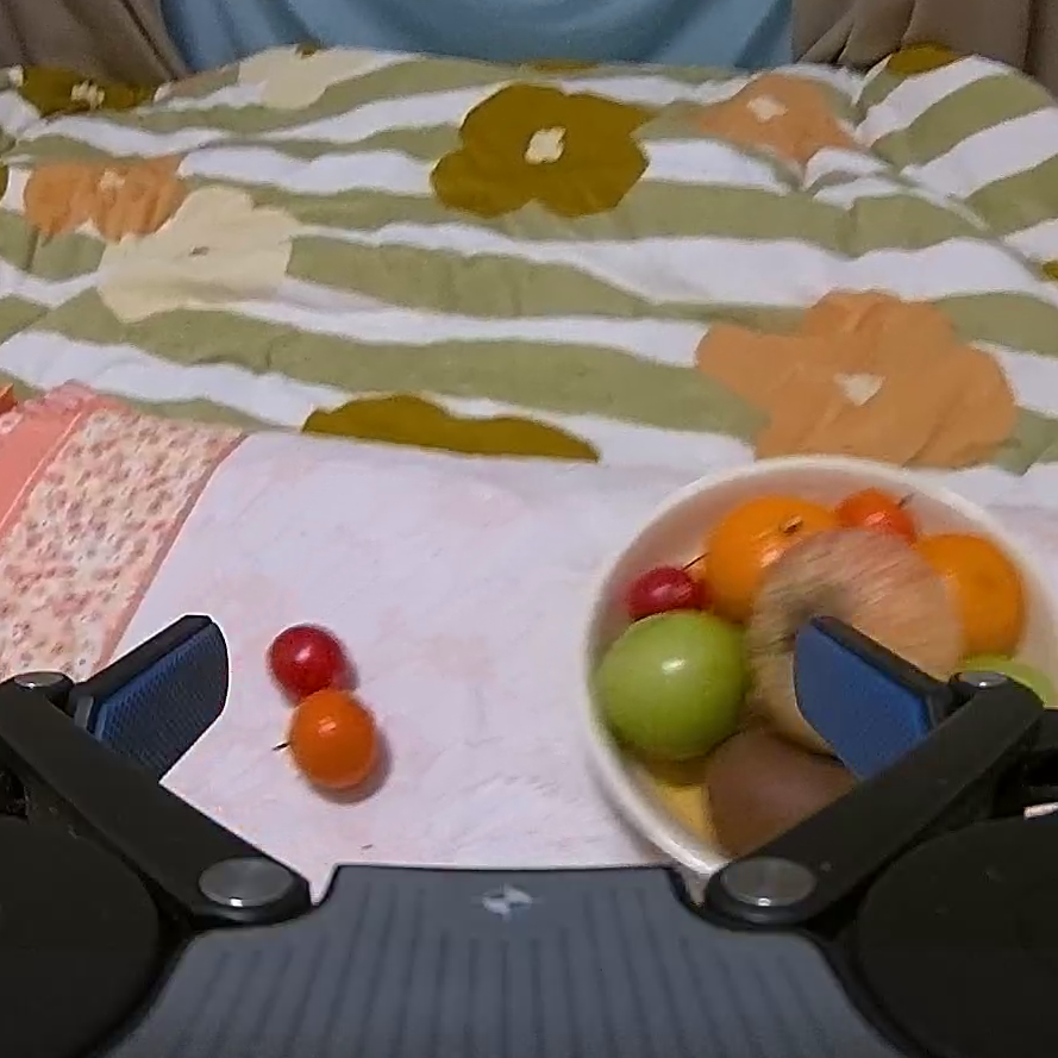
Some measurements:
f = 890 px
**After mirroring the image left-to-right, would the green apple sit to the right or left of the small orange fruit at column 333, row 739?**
left

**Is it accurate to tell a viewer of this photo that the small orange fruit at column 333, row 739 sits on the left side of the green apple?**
yes

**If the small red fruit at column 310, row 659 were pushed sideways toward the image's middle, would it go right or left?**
right

